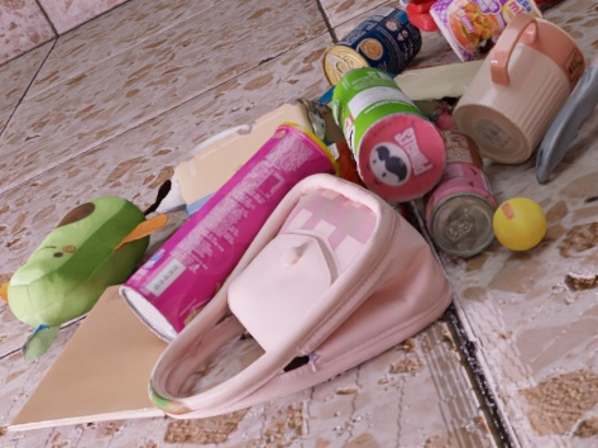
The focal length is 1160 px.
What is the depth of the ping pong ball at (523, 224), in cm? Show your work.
Opposite edges: (492, 224), (547, 224)
Physical span across the line of sight ~ 4.1 cm
Span in the image = 547 - 492 = 55 px
Depth = focal length * physical span / span in the image = 1160 * 4.1 / 55 = 86.5 cm
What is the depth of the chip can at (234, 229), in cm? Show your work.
Opposite edges: (316, 138), (140, 320)
Physical span across the line of sight ~ 21.9 cm
Span in the image = sqrt((316 - 140)**2 + (320 - 138)**2) = 253 px
Depth = focal length * physical span / span in the image = 1160 * 21.9 / 253 = 100.4 cm
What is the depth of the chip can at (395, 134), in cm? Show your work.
Opposite edges: (340, 78), (429, 191)
Physical span across the line of sight ~ 12.5 cm
Span in the image = sqrt((429 - 340)**2 + (191 - 78)**2) = 144 px
Depth = focal length * physical span / span in the image = 1160 * 12.5 / 144 = 100.7 cm
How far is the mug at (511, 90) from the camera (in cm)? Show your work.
Opposite edges: (560, 27), (482, 155)
Physical span across the line of sight ~ 13.1 cm
Span in the image = sqrt((560 - 482)**2 + (155 - 27)**2) = 150 px
Depth = focal length * physical span / span in the image = 1160 * 13.1 / 150 = 101.3 cm
